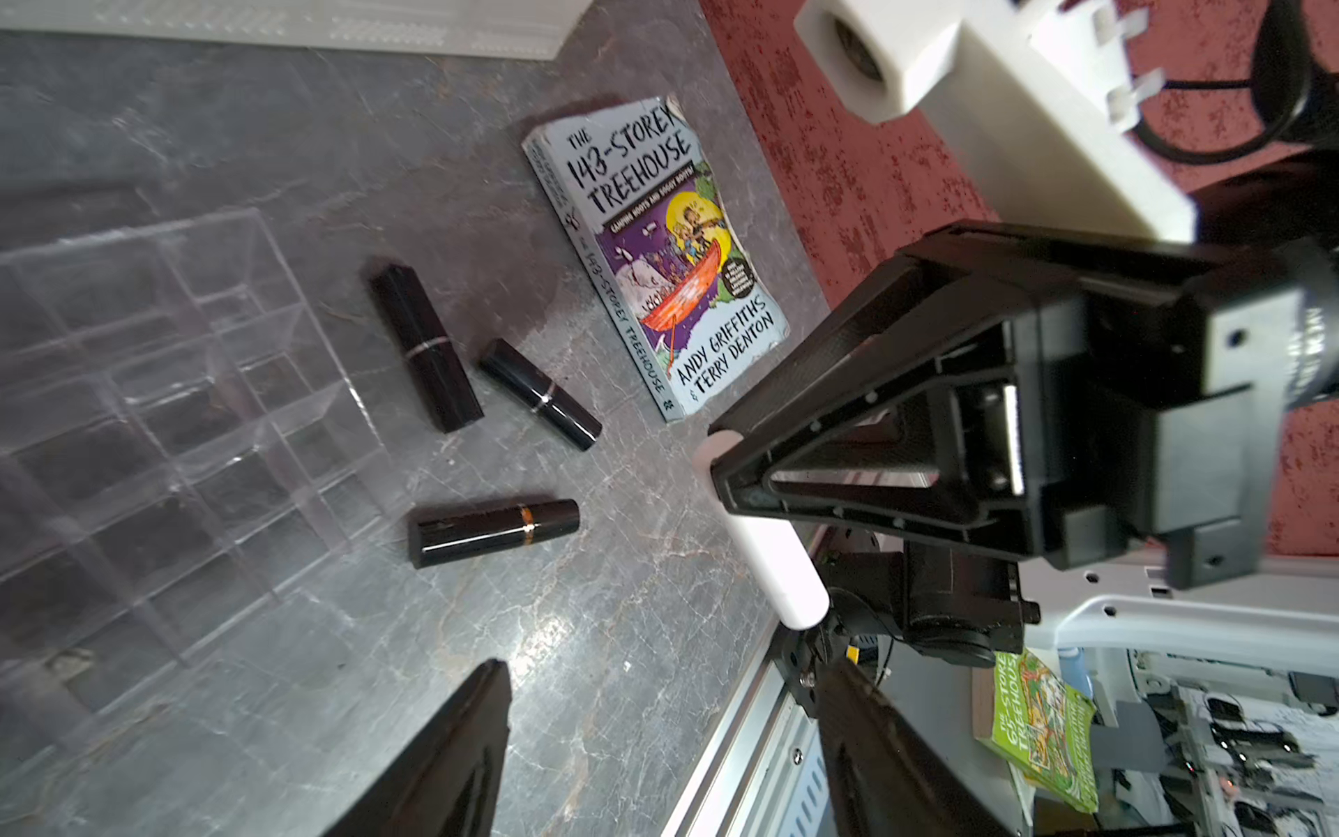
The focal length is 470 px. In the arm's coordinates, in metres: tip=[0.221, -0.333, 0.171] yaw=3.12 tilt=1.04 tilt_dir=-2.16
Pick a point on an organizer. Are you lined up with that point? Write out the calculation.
Organizer: at (182, 406)
Spot straight below the gripper: (418, 635)
Error right in the image ≈ -0.093 m
Error up in the image ≈ 0.076 m
Image right, in the arm's axes = (cos(yaw), sin(yaw)) = (cos(3.12), sin(3.12)) = (-1.000, 0.022)
Image up, in the arm's axes = (-sin(yaw), cos(yaw)) = (-0.022, -1.000)
Move = error right × image right + error up × image up = -0.093 × (-1.000, 0.022) + 0.076 × (-0.022, -1.000) = (0.091, -0.078) m
Target = tip + move = (0.221, -0.333) + (0.091, -0.078) = (0.312, -0.411) m
Distance to move = √(0.091² + (-0.078)²) = 0.120 m
Lined up (within 0.02 m)? 0.120 ≥ 0.02, so no
